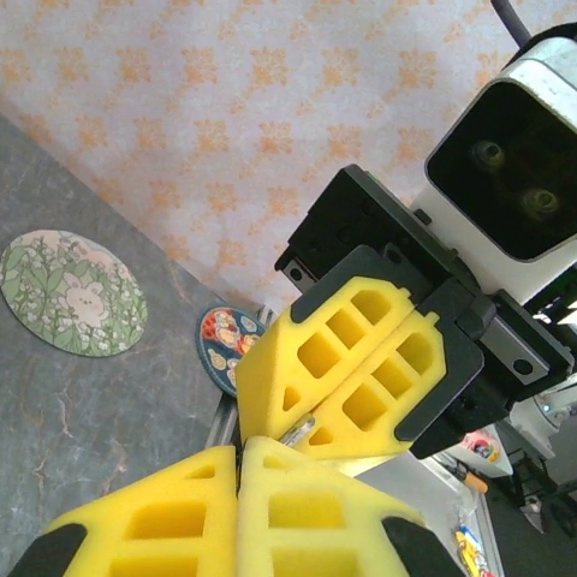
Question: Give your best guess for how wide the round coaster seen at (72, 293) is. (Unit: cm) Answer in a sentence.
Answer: I'd put it at 17.8 cm.

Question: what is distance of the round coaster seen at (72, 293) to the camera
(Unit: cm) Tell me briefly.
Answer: 54.3 cm, roughly.

